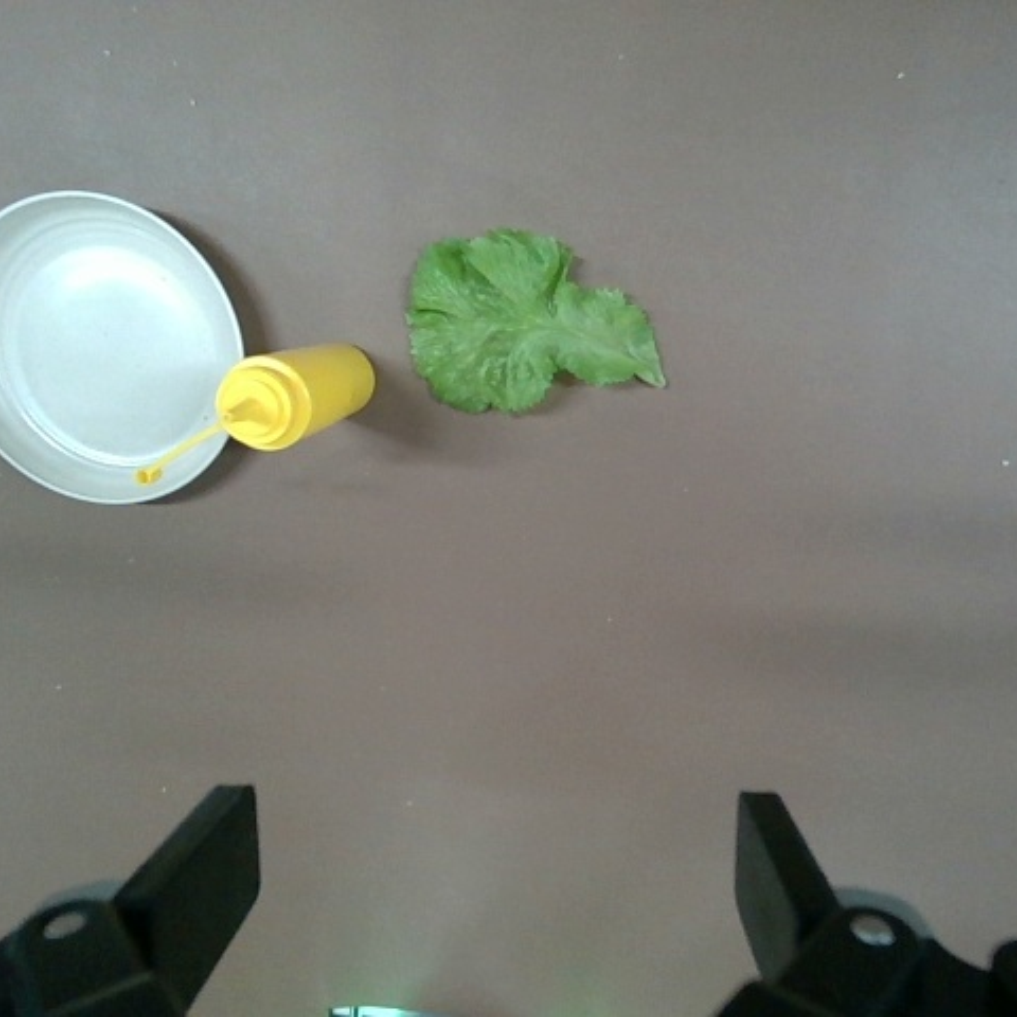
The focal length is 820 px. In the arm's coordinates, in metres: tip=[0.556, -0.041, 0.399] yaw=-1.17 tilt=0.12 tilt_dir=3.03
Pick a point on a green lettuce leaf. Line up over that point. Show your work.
Green lettuce leaf: pixel (498, 318)
Spot straight below the gripper: (570, 472)
Offset right in the image ~ -0.043 m
Offset up in the image ~ 0.102 m
Image right, in the arm's axes = (cos(yaw), sin(yaw)) = (cos(-1.17), sin(-1.17)) = (0.390, -0.921)
Image up, in the arm's axes = (-sin(yaw), cos(yaw)) = (0.921, 0.390)
Move = offset right * image right + offset up * image up = -0.043 * (0.390, -0.921) + 0.102 * (0.921, 0.390) = (0.077, 0.079) m
Goal = tip + move = (0.556, -0.041) + (0.077, 0.079) = (0.633, 0.038) m
Distance to move = sqrt(0.077**2 + 0.079**2) = 0.110 m
Lined up before the move (within 0.02 m)? 0.110 >= 0.02, so no
